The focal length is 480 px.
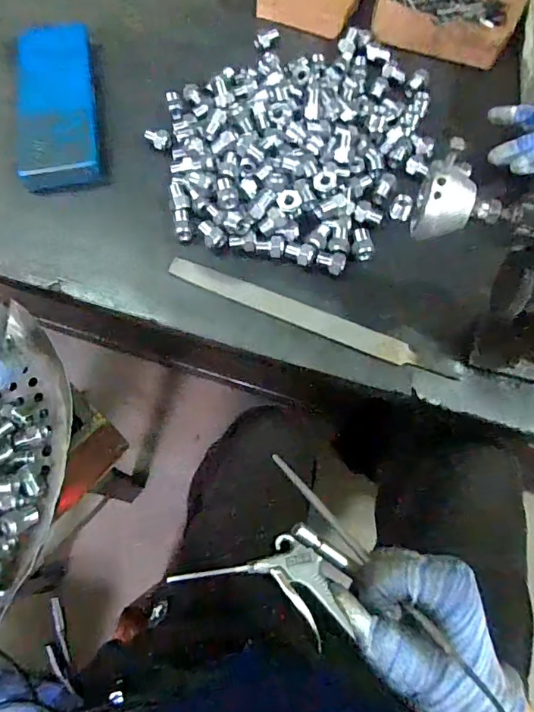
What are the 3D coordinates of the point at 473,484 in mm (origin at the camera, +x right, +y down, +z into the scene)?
(208, 130, 517)

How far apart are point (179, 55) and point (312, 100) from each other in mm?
239

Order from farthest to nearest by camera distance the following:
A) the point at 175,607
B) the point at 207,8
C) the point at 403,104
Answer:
the point at 207,8 > the point at 403,104 > the point at 175,607

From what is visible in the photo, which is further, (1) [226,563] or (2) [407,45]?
(2) [407,45]

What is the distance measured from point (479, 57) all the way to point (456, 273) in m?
0.316

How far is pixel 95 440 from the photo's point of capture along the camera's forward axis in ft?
2.037

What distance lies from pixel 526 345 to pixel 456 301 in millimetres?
74

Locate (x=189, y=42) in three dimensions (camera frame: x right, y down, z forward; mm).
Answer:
(-107, -430, 635)

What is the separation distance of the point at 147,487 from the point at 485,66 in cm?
89.6

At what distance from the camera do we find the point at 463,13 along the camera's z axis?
2.019 feet

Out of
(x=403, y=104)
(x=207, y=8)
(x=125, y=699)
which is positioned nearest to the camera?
(x=125, y=699)

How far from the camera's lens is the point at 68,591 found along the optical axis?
84.9cm

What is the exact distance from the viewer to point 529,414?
47.3 centimetres

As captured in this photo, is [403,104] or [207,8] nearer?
[403,104]

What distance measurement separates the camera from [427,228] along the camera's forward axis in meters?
0.338

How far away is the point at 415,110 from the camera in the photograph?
568 millimetres

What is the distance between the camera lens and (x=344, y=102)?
53.5 centimetres

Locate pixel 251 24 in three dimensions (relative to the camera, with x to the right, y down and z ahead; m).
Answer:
(-0.023, -0.459, 0.646)

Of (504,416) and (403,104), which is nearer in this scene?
(504,416)

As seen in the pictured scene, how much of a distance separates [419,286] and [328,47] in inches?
13.91

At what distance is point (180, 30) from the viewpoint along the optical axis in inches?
25.36

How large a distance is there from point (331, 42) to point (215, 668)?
2.393 feet

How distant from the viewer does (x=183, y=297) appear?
1.629 ft
